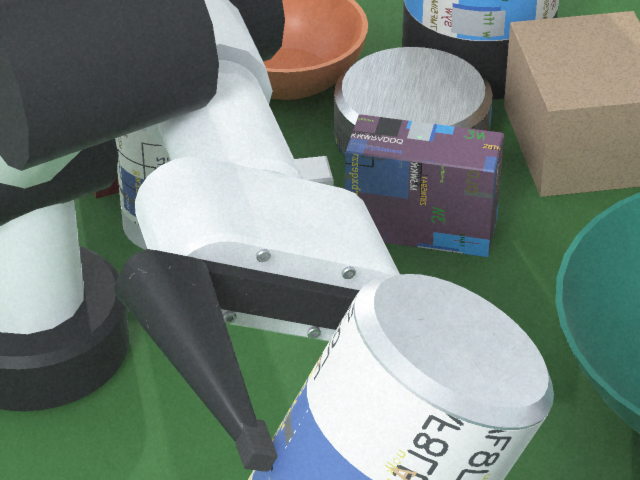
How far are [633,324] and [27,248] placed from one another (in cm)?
28.8

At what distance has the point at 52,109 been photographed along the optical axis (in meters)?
0.64

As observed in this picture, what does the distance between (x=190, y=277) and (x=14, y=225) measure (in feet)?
0.73

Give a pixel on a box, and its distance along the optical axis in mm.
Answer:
[576, 101], 942 mm

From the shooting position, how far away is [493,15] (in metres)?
1.00

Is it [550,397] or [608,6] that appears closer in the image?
[550,397]

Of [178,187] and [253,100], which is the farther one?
[253,100]

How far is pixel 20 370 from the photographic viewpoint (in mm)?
832

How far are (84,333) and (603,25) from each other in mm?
340

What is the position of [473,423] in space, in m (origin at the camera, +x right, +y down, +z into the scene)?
(0.043, 0.051, 0.517)

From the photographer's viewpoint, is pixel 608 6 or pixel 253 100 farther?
pixel 608 6

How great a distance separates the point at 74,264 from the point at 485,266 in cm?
21.6

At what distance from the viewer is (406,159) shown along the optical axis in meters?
0.91

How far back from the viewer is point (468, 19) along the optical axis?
3.302 feet

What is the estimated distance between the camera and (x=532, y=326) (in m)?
0.90

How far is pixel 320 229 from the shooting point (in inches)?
25.36

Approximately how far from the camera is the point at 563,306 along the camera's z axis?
2.705ft

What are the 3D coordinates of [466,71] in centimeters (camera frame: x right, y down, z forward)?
(7.9, -9.1, 100.1)
